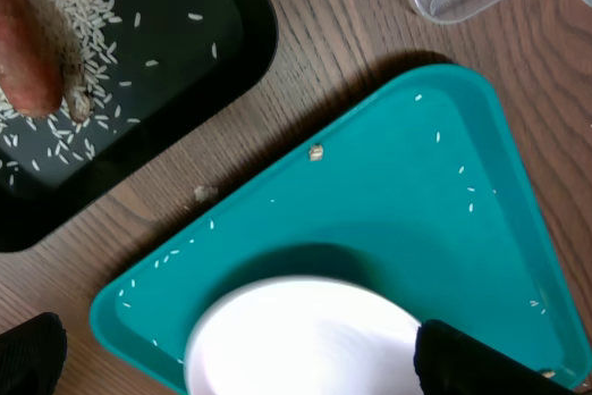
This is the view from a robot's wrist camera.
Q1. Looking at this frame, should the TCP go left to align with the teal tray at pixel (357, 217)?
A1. No.

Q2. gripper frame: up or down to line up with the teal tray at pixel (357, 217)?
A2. Down.

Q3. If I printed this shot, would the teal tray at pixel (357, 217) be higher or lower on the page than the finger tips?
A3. Higher.

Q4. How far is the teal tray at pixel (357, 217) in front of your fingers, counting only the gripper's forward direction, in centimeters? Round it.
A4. Approx. 15 cm.

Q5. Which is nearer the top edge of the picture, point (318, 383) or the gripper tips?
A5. The gripper tips.

